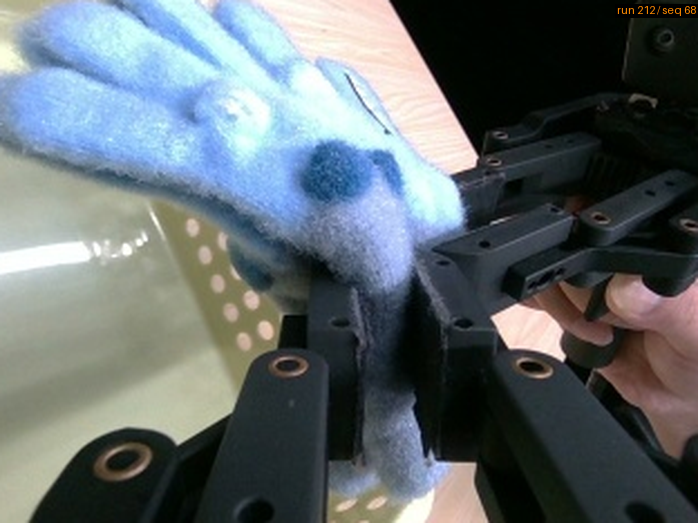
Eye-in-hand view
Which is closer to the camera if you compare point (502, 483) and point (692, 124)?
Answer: point (502, 483)
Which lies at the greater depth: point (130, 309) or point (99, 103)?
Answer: point (130, 309)
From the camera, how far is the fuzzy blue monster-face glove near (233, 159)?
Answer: about 3.3 in
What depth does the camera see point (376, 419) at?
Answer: about 3.6 in
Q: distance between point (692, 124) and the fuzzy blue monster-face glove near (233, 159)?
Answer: about 6.0 in
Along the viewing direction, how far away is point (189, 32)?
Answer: about 3.5 in
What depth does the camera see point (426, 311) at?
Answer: about 3.4 in
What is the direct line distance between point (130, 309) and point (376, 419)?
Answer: about 6.3 in
